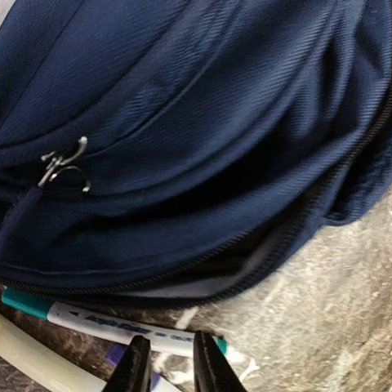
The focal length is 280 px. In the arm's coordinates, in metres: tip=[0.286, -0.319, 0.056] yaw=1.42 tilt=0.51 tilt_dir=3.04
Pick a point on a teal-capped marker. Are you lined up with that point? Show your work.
Teal-capped marker: pixel (100, 322)
Where the gripper would land: (174, 311)
Error right in the image ≈ -0.038 m
Error up in the image ≈ -0.007 m
Image right, in the arm's axes = (cos(yaw), sin(yaw)) = (cos(1.42), sin(1.42)) = (0.150, 0.989)
Image up, in the arm's axes = (-sin(yaw), cos(yaw)) = (-0.989, 0.150)
Move = error right × image right + error up × image up = -0.038 × (0.150, 0.989) + (-0.007) × (-0.989, 0.150) = (0.001, -0.039) m
Goal = tip + move = (0.286, -0.319) + (0.001, -0.039) = (0.287, -0.358) m
Distance to move = √(0.001² + (-0.039)²) = 0.039 m
Lined up (within 0.02 m)? 0.039 ≥ 0.02, so no
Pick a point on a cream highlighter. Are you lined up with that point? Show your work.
Cream highlighter: pixel (10, 343)
Where the gripper would land: (174, 311)
Error right in the image ≈ -0.091 m
Error up in the image ≈ -0.022 m
Image right, in the arm's axes = (cos(yaw), sin(yaw)) = (cos(1.42), sin(1.42)) = (0.150, 0.989)
Image up, in the arm's axes = (-sin(yaw), cos(yaw)) = (-0.989, 0.150)
Move = error right × image right + error up × image up = -0.091 × (0.150, 0.989) + (-0.022) × (-0.989, 0.150) = (0.008, -0.093) m
Goal = tip + move = (0.286, -0.319) + (0.008, -0.093) = (0.294, -0.412) m
Distance to move = √(0.008² + (-0.093)²) = 0.093 m
Lined up (within 0.02 m)? 0.093 ≥ 0.02, so no
